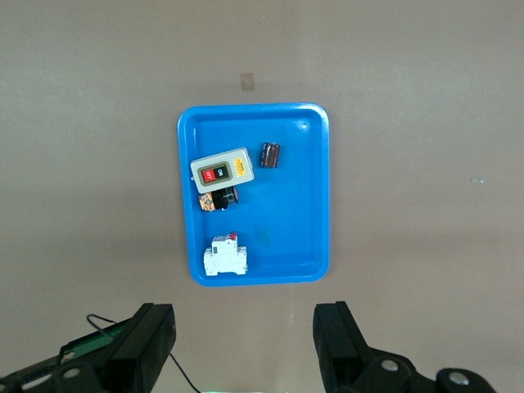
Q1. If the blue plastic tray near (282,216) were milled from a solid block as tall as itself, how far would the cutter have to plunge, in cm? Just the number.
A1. 3.1

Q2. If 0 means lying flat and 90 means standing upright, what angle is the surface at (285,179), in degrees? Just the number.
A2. 0

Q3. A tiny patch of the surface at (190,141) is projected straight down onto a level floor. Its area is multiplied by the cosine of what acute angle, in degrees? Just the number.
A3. 62

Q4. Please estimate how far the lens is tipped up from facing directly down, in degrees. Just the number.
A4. 11

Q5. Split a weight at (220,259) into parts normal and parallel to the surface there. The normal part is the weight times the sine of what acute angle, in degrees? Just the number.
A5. 86

